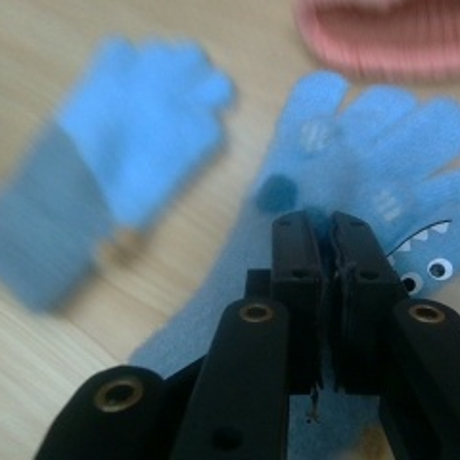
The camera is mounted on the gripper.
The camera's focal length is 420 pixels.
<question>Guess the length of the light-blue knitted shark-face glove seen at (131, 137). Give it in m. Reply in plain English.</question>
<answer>The span of the light-blue knitted shark-face glove seen at (131, 137) along its longest direction is 0.133 meters.</answer>
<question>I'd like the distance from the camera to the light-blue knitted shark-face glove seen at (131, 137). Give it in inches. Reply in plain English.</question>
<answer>The range from the camera to the light-blue knitted shark-face glove seen at (131, 137) is 7.0 inches.</answer>
